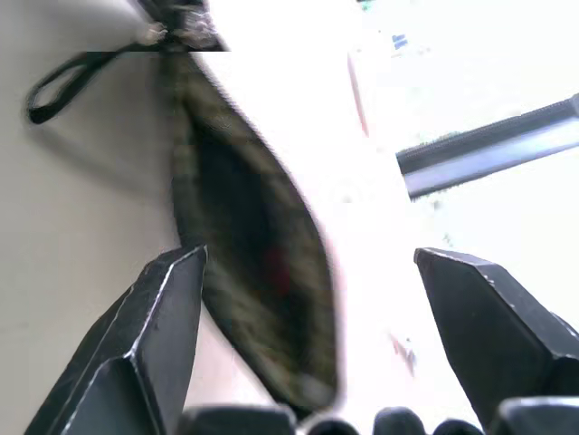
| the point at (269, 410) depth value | 2.2 inches |
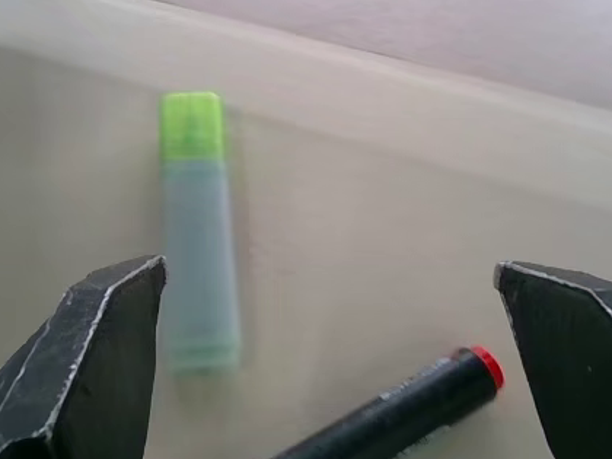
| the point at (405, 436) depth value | 5.8 inches |
